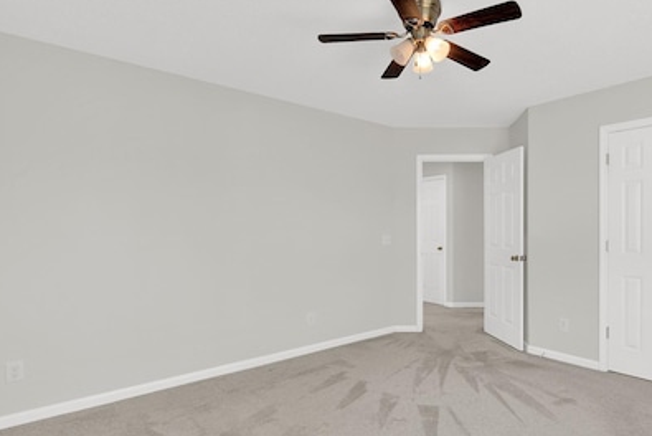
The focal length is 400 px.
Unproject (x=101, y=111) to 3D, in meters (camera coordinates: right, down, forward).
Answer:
(-1.55, -0.75, 3.24)

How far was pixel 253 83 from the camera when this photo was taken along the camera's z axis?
367 centimetres

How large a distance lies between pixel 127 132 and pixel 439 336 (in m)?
3.67

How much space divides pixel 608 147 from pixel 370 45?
7.47 feet

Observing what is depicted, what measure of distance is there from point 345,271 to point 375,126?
1732mm

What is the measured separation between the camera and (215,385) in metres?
3.36

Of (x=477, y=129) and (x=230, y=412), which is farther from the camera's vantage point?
(x=477, y=129)

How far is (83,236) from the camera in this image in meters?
3.15

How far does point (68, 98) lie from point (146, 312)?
1.61 metres

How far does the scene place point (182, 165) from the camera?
354 centimetres

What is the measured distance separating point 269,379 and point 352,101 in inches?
105

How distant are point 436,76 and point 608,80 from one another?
4.75 ft

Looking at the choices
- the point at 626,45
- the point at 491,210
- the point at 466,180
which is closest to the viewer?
the point at 626,45

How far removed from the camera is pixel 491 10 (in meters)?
1.74

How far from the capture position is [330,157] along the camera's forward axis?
439 centimetres

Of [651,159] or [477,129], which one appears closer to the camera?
[651,159]

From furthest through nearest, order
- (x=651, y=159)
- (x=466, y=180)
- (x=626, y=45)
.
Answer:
(x=466, y=180)
(x=651, y=159)
(x=626, y=45)

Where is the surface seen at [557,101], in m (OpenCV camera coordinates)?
(2.23, -1.11, 3.56)

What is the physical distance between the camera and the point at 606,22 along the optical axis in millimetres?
2213

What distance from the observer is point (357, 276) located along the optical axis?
14.9ft

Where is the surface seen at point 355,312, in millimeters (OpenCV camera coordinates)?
(384, 1082, 4492)

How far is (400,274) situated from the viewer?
4.79 meters
